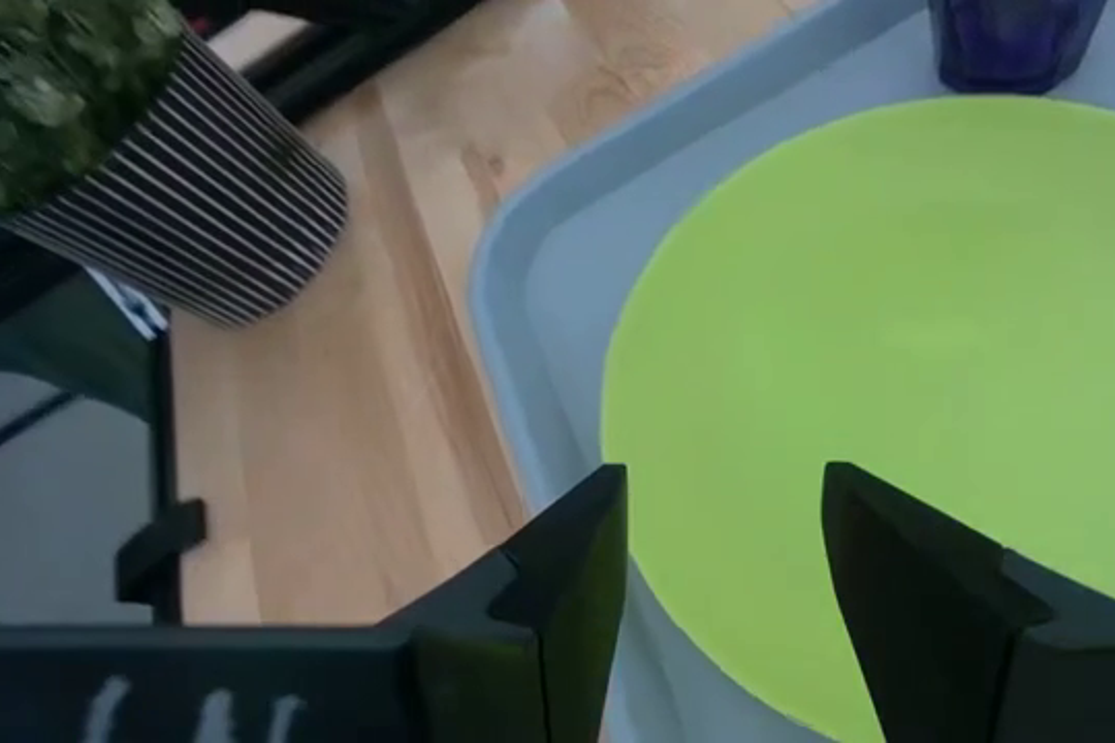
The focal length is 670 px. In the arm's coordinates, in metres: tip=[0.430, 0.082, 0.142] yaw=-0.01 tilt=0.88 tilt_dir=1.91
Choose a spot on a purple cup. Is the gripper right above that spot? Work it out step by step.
Purple cup: pixel (1010, 42)
Where the gripper would land: (846, 595)
Offset right in the image ≈ 0.091 m
Offset up in the image ≈ 0.203 m
Image right, in the arm's axes = (cos(yaw), sin(yaw)) = (cos(-0.01), sin(-0.01)) = (1.000, -0.010)
Image up, in the arm's axes = (-sin(yaw), cos(yaw)) = (0.010, 1.000)
Move = offset right × image right + offset up × image up = 0.091 × (1.000, -0.010) + 0.203 × (0.010, 1.000) = (0.093, 0.202) m
New position = tip + move = (0.430, 0.082) + (0.093, 0.202) = (0.523, 0.284) m
Length of the move = √(0.093² + 0.202²) = 0.222 m
Lined up (within 0.02 m)? 0.222 ≥ 0.02, so no
